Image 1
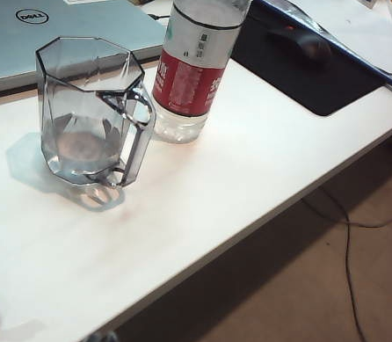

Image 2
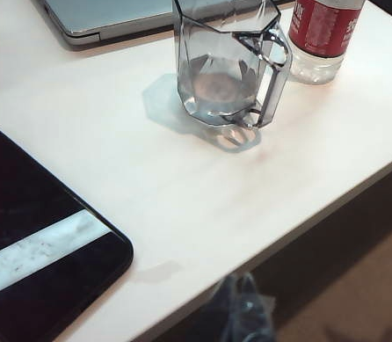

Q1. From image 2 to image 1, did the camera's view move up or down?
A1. up

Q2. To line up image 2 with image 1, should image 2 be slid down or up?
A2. down

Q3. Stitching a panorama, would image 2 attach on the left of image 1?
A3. yes

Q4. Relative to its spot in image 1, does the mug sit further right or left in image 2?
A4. right

